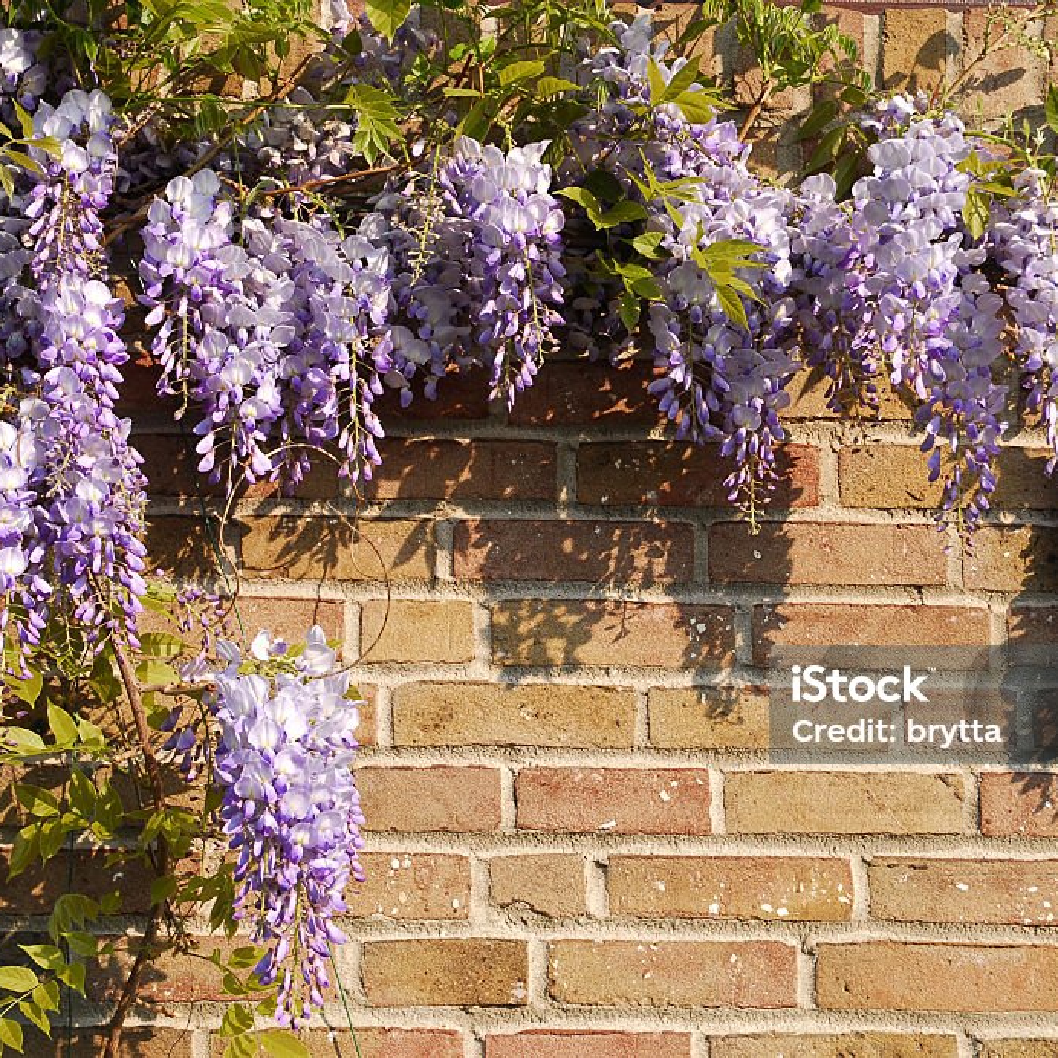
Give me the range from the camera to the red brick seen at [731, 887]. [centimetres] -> 165.3 centimetres
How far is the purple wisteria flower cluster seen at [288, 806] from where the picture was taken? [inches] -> 57.7 inches
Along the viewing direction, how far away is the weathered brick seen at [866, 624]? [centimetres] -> 167.6 centimetres
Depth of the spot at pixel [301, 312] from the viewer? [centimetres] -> 157.0 centimetres
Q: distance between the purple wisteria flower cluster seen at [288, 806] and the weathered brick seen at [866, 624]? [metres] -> 0.528 metres
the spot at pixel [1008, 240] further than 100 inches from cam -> no
